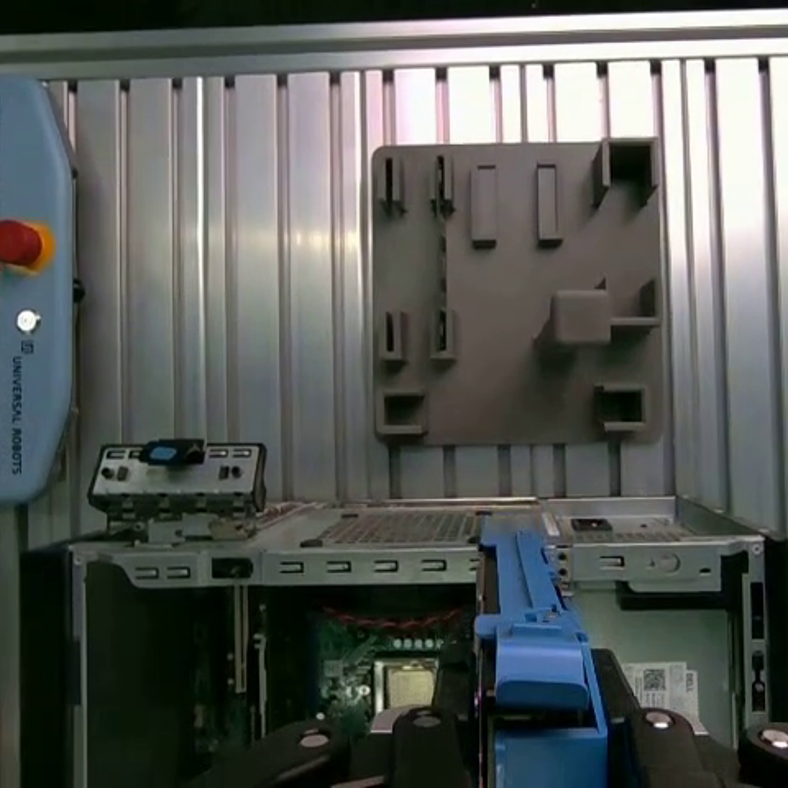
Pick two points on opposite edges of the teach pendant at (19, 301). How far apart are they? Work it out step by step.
Actual span ≈ 29.1 cm
Edge pixels: (19, 77), (19, 503)
Span in the image = 503 − 77 = 426 px
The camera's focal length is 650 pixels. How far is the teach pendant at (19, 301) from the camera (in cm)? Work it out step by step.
Depth = focal length × actual span ÷ span in the image = 650 × 29.1 ÷ 426 = 44.4 cm
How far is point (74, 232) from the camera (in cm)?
45.7
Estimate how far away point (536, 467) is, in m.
0.47
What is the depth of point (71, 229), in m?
0.44
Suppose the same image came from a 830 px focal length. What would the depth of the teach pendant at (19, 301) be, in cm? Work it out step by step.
Depth = focal length × actual span ÷ span in the image = 830 × 29.1 ÷ 426 = 56.7 cm
